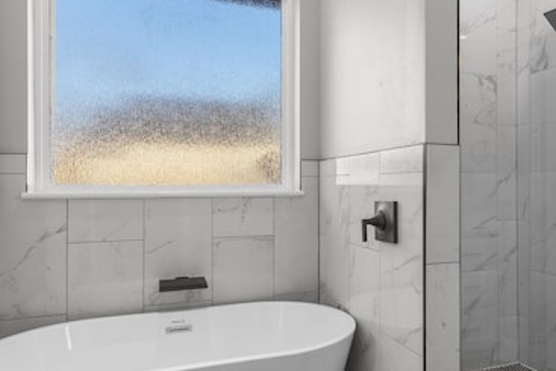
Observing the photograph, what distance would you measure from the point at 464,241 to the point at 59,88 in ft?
6.65

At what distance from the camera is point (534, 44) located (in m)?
2.32

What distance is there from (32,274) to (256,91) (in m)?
1.37

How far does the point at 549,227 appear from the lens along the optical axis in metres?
2.27

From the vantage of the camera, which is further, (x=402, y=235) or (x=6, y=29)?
(x=6, y=29)

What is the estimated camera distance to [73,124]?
242cm

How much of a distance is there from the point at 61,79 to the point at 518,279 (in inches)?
97.8

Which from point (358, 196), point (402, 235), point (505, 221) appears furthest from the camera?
point (505, 221)

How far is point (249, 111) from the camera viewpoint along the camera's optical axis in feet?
8.62

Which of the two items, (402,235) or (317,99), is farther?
(317,99)

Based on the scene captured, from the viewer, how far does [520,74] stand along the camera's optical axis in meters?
2.38

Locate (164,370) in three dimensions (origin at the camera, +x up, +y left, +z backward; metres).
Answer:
(-0.57, 0.34, -1.51)

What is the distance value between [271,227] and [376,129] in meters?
0.83

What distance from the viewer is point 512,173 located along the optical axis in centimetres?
240

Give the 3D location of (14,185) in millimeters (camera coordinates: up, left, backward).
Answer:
(-6, 1099, -2189)

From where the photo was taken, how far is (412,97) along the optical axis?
63.4 inches

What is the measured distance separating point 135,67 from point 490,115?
1.82 metres

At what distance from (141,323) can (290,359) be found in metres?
0.88

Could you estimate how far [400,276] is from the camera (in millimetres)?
1660

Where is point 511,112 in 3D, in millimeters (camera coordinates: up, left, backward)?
(387, -1239, -2423)

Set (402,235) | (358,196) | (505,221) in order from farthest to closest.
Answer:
(505,221), (358,196), (402,235)

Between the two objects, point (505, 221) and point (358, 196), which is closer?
point (358, 196)

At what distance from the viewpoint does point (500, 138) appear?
2422 mm
